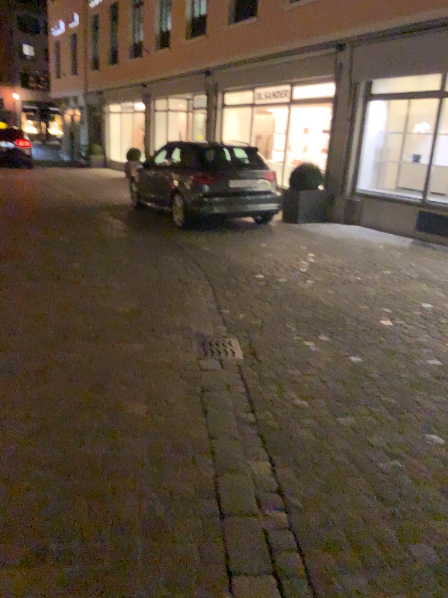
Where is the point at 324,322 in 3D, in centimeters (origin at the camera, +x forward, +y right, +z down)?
(411, 83, 25)

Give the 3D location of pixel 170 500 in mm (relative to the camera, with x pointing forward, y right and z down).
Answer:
(1975, -208, 818)

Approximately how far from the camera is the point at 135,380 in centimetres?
295

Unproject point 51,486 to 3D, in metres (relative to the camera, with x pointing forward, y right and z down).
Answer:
(2.00, -0.69, 0.77)

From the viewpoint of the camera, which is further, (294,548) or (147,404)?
(147,404)

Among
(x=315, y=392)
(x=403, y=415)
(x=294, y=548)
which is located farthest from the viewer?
(x=315, y=392)

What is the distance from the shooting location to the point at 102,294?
14.7 ft

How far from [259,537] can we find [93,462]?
78 centimetres

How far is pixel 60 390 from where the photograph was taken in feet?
9.07

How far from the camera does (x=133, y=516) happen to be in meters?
1.87

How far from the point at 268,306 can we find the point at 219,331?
31.1 inches

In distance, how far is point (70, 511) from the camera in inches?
73.5

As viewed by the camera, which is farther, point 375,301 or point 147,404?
point 375,301

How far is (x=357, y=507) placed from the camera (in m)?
2.00

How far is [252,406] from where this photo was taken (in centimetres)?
276

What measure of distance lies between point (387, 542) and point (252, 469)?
0.63 metres

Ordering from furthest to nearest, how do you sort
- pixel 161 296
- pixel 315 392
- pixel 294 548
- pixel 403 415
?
pixel 161 296
pixel 315 392
pixel 403 415
pixel 294 548

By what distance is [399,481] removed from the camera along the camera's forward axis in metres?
2.16

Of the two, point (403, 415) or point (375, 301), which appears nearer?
point (403, 415)

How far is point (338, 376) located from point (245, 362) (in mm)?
615

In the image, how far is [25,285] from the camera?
4.59 meters

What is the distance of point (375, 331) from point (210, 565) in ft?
8.67

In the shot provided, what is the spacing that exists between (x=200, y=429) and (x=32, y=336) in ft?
5.33
